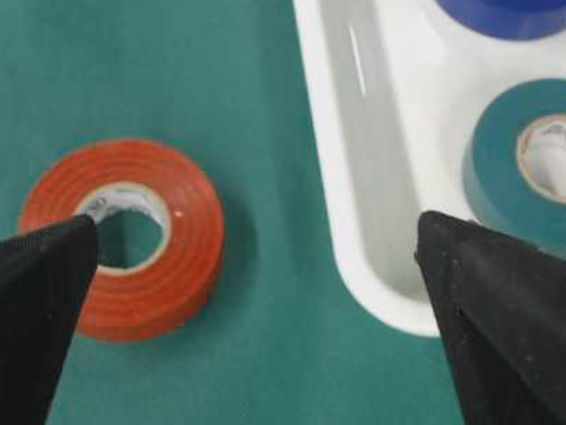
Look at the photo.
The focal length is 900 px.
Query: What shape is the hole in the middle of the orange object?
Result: Round.
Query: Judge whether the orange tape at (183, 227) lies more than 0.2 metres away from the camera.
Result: Yes.
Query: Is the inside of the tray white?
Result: Yes, it is.
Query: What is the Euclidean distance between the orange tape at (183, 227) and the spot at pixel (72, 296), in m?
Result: 0.177 metres.
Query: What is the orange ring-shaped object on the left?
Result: A roll of tape.
